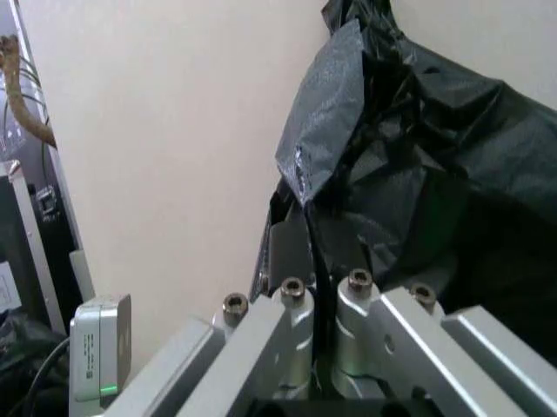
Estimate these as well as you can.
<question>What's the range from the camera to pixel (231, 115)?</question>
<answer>around 36.7 centimeters</answer>
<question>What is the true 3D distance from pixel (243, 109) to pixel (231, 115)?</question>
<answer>around 1.8 centimeters</answer>
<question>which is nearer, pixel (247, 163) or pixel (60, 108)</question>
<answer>pixel (247, 163)</answer>
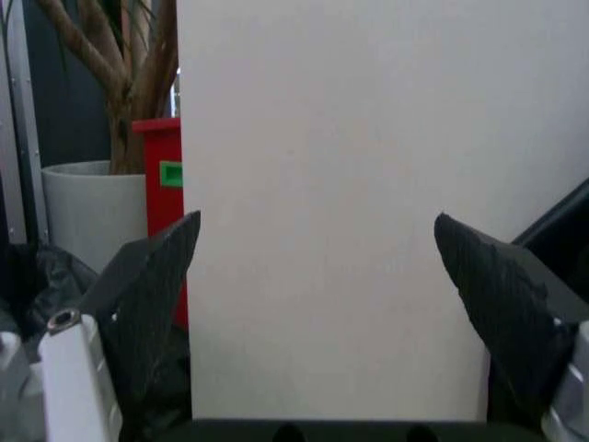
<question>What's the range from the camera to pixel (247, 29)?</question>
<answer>around 40.8 centimeters</answer>
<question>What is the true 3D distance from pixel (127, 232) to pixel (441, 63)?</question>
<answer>around 65.3 centimeters</answer>
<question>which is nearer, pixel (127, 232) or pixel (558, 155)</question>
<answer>pixel (558, 155)</answer>
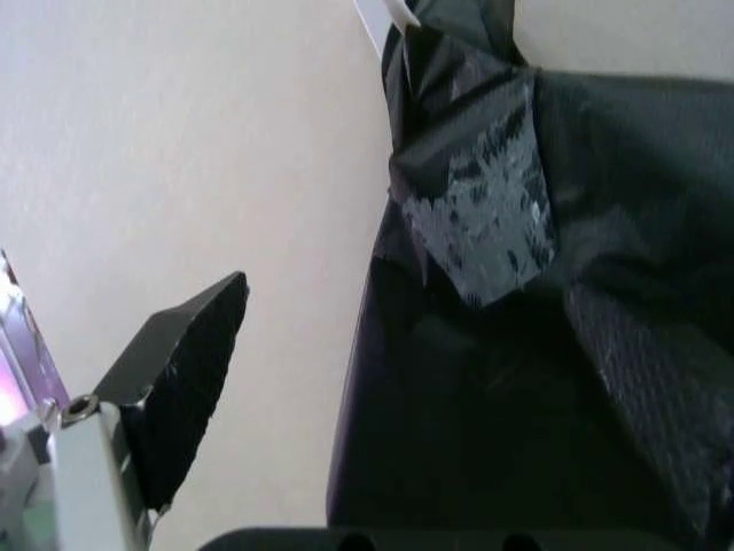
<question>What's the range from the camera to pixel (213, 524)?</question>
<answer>around 38.8 centimeters</answer>
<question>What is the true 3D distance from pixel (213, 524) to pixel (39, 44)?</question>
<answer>around 40.8 centimeters</answer>
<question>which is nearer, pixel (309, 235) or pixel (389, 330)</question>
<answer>pixel (389, 330)</answer>
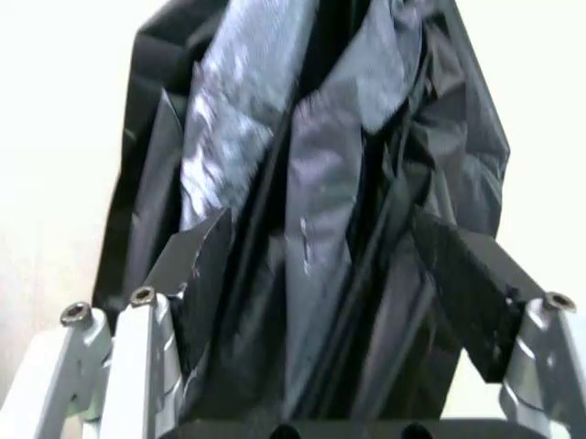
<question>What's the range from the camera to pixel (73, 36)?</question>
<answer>around 27.0 centimeters</answer>
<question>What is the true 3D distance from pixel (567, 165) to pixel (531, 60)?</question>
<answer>around 7.1 centimeters</answer>
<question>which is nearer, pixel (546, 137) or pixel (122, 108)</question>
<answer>pixel (546, 137)</answer>
